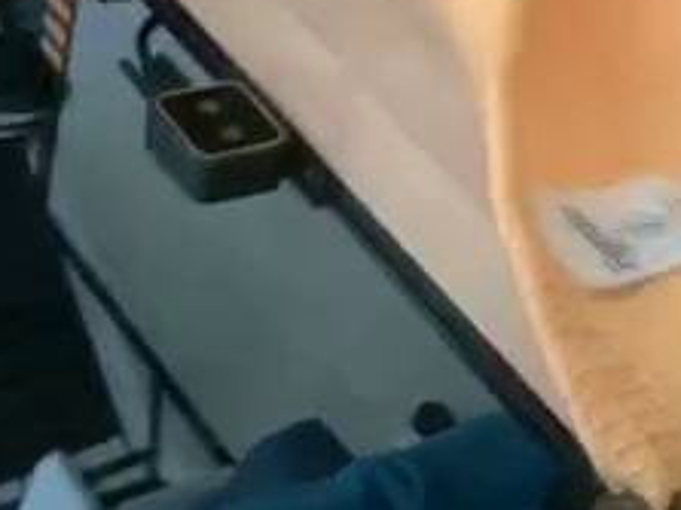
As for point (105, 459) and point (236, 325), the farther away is point (105, 459).
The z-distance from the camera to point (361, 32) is 0.42 m.
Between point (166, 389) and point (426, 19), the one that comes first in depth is point (426, 19).
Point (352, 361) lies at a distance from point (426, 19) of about 1.55 m.
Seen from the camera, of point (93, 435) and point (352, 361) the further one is point (93, 435).
